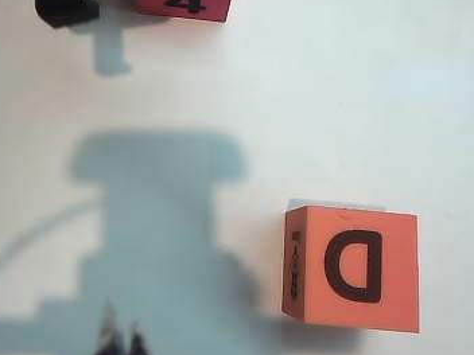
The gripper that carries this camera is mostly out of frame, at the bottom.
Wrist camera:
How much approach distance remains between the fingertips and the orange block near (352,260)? I'd say 13.7 centimeters.
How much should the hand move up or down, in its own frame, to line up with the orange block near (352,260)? Move 11.7 centimeters down.
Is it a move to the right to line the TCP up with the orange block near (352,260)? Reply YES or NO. YES
